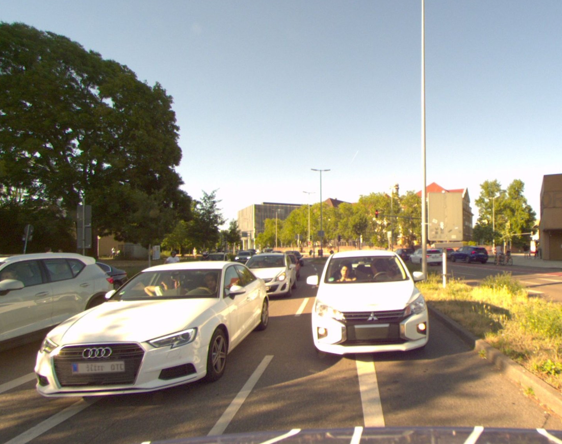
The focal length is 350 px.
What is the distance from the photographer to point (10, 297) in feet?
19.4

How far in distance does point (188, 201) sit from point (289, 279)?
27646 millimetres

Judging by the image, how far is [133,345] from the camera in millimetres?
3906

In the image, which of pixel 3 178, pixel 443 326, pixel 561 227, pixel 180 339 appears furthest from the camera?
pixel 561 227

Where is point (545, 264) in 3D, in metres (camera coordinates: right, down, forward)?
(21.11, 3.33, 24.38)

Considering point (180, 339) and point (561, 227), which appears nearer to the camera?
point (180, 339)

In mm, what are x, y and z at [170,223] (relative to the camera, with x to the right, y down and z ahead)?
(-6441, 203, 24204)

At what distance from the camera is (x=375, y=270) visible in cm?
637

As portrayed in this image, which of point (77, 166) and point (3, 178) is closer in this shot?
point (3, 178)

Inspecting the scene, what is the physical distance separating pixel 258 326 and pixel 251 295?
0.70 meters

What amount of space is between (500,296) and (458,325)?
123 inches

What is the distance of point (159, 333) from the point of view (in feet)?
13.5

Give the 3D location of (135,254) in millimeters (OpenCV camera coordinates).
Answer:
(-17046, 4250, 48665)

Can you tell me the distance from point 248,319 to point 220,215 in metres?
31.3

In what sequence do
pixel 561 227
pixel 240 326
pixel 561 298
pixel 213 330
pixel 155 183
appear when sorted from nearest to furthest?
pixel 213 330, pixel 240 326, pixel 561 298, pixel 561 227, pixel 155 183

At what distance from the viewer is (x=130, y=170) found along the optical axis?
31.7m

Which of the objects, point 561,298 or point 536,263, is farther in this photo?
point 536,263

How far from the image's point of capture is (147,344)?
3.93 m

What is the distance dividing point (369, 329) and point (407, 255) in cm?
3142

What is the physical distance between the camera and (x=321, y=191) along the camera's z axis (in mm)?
48542

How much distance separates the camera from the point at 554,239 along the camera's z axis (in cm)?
2856

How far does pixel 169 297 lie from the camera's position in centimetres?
603

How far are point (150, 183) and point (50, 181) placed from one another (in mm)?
7039
